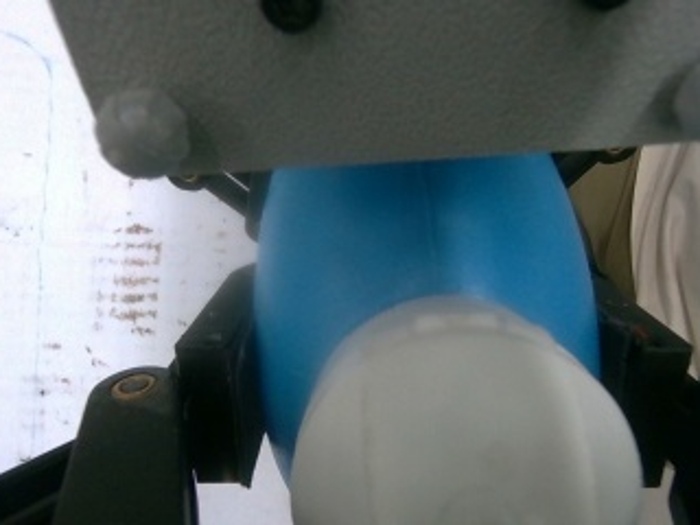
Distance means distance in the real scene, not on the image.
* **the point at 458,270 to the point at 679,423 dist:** 4.3 cm
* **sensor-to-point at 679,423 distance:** 7.3 cm
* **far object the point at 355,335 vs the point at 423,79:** the point at 355,335
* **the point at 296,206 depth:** 8.2 cm
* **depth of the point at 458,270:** 6.9 cm
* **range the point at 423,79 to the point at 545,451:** 4.0 cm
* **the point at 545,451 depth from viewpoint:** 5.0 cm
